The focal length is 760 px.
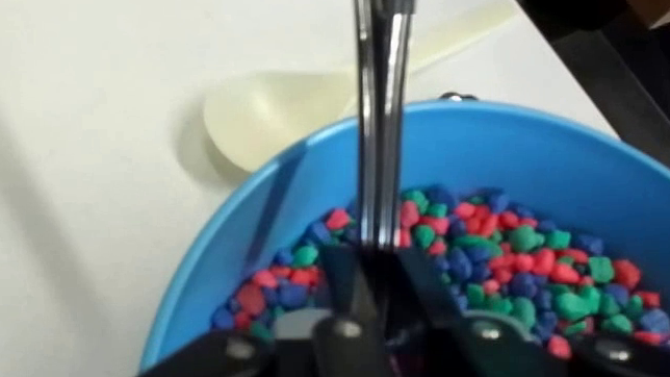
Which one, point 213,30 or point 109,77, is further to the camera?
point 213,30

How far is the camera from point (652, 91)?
168.3 cm

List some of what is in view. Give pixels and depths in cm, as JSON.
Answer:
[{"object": "blue bowl", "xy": [665, 209], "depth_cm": 20.1}, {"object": "silver spoon", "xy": [380, 114], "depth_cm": 16.0}]

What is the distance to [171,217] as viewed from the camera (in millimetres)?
227

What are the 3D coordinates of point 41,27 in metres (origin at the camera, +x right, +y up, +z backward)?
(-0.094, 0.052, -0.237)

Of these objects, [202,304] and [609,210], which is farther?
[609,210]

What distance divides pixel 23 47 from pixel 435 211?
136 mm

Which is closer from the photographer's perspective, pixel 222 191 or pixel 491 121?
pixel 491 121

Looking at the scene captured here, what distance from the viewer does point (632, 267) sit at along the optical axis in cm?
21.0

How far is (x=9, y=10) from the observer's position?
0.773 ft

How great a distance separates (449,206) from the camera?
0.21m

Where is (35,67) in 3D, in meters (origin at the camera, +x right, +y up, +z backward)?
(-0.093, 0.038, -0.231)

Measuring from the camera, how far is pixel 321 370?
114 mm

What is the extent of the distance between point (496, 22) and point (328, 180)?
0.15 m

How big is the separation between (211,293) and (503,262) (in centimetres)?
8.0

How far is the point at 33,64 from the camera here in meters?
0.23

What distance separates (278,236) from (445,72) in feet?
0.43

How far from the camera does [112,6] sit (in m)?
0.25
